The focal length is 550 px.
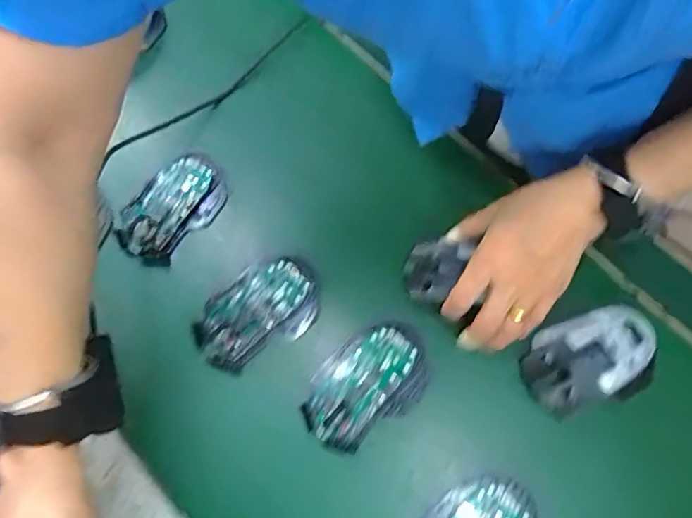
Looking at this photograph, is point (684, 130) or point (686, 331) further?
point (686, 331)

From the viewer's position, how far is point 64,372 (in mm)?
331

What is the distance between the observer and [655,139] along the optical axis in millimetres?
367

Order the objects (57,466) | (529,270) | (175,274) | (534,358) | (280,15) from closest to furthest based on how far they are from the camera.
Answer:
(57,466) → (529,270) → (534,358) → (175,274) → (280,15)

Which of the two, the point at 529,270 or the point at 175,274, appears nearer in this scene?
the point at 529,270

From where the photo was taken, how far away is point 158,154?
20.65 inches

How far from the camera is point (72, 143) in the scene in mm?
294

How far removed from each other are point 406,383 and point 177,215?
256 mm

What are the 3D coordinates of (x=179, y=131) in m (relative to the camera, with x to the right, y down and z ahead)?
(-0.161, -0.124, 0.536)

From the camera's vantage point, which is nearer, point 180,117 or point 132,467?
point 132,467

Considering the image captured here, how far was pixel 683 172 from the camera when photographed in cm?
35.3

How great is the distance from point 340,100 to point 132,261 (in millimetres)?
258

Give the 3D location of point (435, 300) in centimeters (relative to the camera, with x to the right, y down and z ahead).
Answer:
(7.6, 3.5, 46.6)

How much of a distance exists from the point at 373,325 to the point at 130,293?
0.725 ft

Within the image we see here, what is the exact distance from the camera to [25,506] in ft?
1.070

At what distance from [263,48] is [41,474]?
42.9 centimetres

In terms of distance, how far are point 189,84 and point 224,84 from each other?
0.036 metres

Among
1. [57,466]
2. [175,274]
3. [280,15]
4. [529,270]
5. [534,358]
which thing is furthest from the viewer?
[280,15]

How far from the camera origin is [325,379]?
1.508 ft

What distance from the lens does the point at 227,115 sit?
1.808ft

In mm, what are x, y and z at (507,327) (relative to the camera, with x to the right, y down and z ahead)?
(123, 52, 422)

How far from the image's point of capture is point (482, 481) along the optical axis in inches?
17.01

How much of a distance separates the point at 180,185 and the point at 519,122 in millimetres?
306
